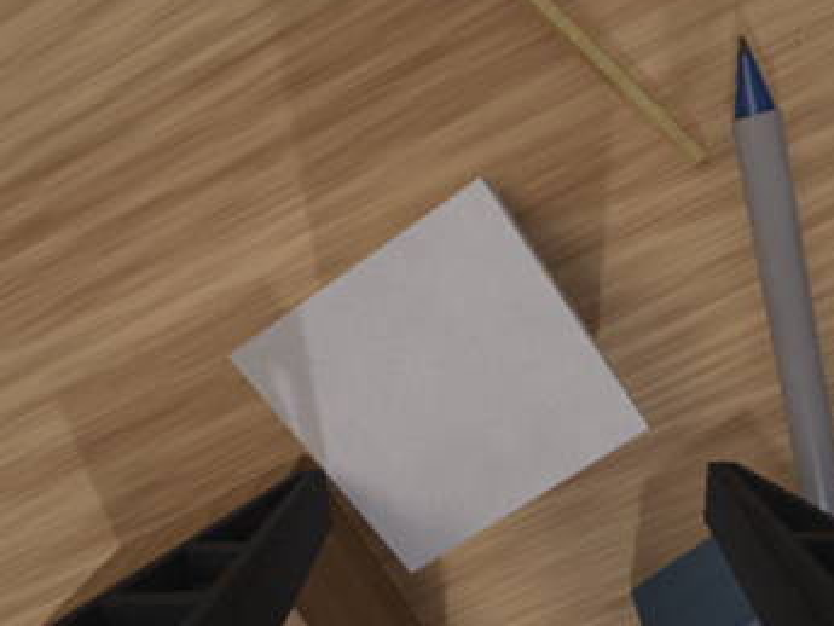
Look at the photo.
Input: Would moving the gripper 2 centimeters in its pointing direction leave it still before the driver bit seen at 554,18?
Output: yes
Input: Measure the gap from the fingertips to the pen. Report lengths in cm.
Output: 7.7 centimeters
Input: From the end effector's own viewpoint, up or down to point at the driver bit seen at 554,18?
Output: up
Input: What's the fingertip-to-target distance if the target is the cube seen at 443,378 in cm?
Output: 2.3 centimeters
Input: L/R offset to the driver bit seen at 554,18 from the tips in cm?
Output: 0.8 centimeters to the right
